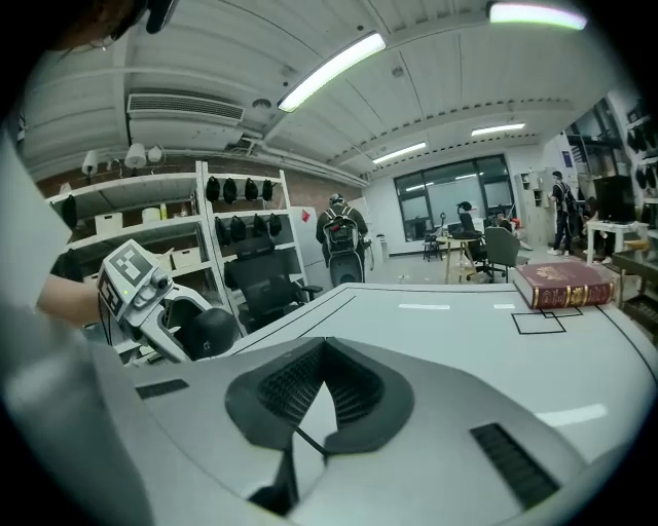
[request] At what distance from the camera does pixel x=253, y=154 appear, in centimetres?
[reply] That's 201.0 centimetres.
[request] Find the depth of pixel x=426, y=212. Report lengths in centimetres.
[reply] 418.5 centimetres, roughly.
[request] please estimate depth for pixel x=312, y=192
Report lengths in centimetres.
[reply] Looks like 329.2 centimetres.
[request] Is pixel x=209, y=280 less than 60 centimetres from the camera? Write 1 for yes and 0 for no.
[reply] 0
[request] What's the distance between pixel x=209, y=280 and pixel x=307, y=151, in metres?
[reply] About 3.106 metres, straight-line.
